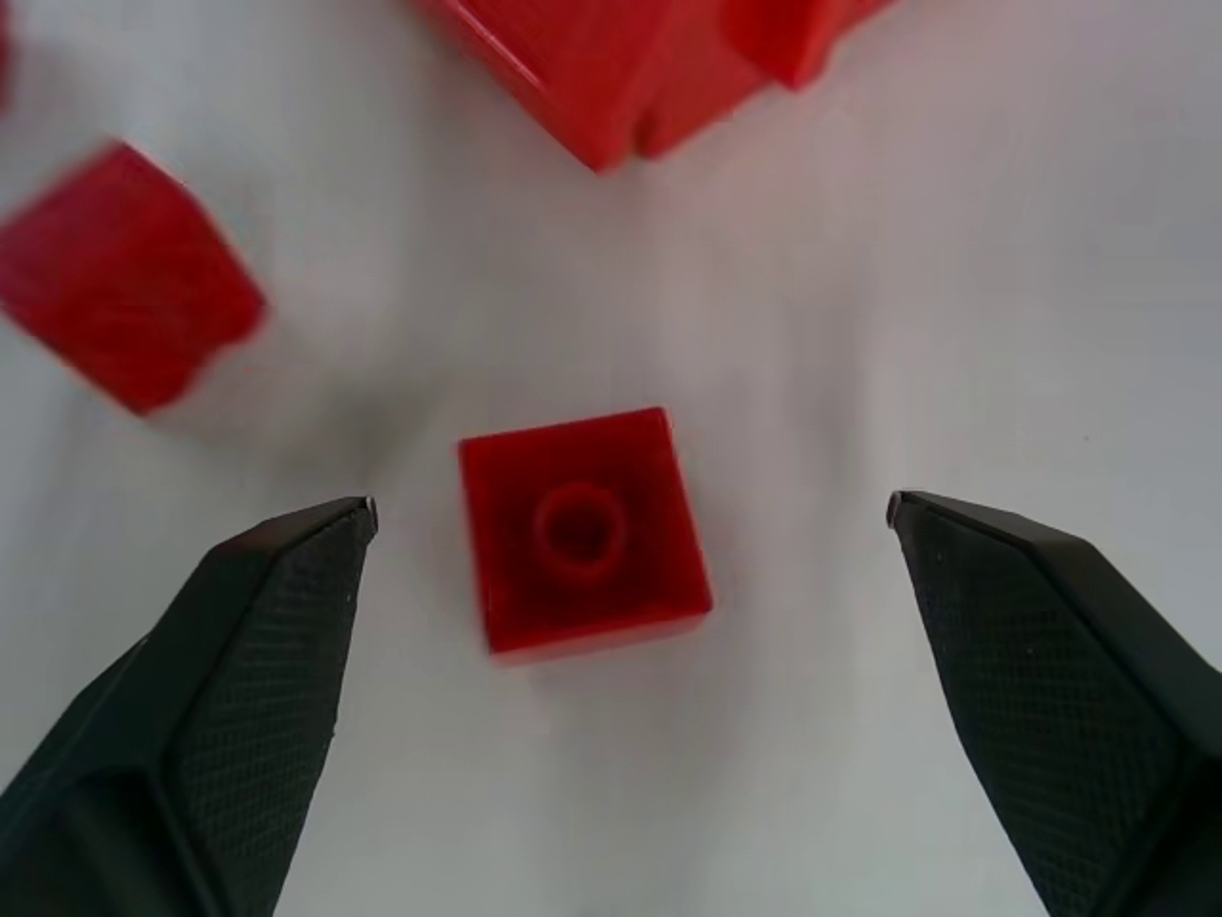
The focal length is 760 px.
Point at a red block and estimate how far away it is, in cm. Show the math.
Pixel: (121, 276)
Edge pixels: (50, 349), (201, 211)
Span in pixels = √((201 - 50)² + (349 - 211)²) = 205 px
Real span ≈ 3.1 cm
Depth = focal length · real span / span in pixels = 760 · 3.1 / 205 = 11.5 cm
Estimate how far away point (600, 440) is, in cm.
11.3
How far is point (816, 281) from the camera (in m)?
0.154
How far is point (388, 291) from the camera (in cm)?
15.0
